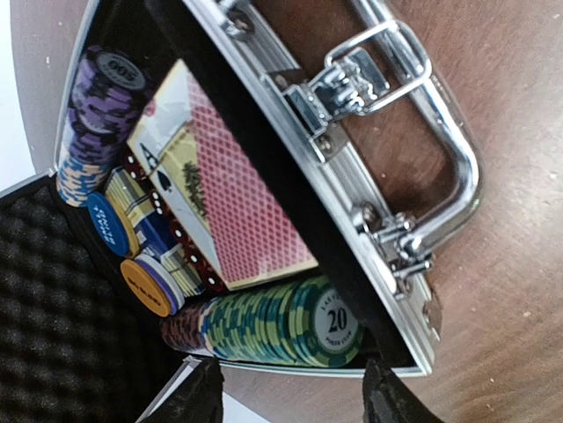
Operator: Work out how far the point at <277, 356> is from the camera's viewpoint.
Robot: 12.0 centimetres
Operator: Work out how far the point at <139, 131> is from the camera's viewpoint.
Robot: 11.9 centimetres
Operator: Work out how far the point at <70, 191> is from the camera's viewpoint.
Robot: 16.6 centimetres
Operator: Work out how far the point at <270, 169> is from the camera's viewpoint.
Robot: 8.0 centimetres
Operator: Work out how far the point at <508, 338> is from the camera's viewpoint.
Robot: 10.6 centimetres
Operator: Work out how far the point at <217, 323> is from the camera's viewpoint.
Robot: 14.7 centimetres
